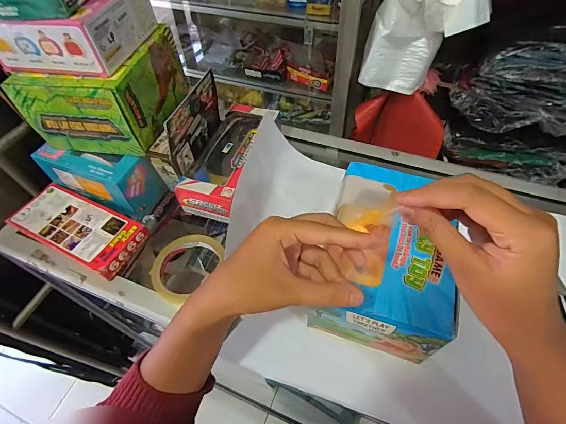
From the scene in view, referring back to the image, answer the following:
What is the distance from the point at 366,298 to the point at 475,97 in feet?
2.664

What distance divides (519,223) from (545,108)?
0.852 metres

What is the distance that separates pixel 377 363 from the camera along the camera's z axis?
13.28 inches

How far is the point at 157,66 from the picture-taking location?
16.46 inches

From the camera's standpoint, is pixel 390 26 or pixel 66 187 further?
pixel 390 26

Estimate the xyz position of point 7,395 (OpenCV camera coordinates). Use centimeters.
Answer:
(-116.4, 77.8, 133.6)

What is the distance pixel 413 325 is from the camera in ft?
0.873

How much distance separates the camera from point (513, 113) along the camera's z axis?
0.825 meters

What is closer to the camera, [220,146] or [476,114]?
[220,146]

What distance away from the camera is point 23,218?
444 mm

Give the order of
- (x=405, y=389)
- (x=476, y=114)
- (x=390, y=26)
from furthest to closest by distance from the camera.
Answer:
(x=476, y=114) > (x=390, y=26) > (x=405, y=389)

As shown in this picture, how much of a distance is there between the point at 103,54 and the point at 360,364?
435 millimetres

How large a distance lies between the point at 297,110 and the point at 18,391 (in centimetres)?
168.4

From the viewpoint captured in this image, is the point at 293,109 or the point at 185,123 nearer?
the point at 185,123

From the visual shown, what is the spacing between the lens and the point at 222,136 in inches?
19.01

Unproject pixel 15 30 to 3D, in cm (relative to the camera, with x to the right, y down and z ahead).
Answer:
(-28.0, -19.0, 33.0)

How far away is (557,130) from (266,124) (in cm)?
81.7

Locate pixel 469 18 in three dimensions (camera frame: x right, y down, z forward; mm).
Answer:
(382, -396, 646)

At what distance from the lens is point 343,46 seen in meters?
0.811

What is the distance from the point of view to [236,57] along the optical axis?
1.111 m

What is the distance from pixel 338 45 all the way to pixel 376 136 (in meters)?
0.342

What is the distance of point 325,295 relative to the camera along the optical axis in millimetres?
221

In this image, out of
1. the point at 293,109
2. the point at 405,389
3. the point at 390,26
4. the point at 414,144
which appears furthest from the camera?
the point at 293,109
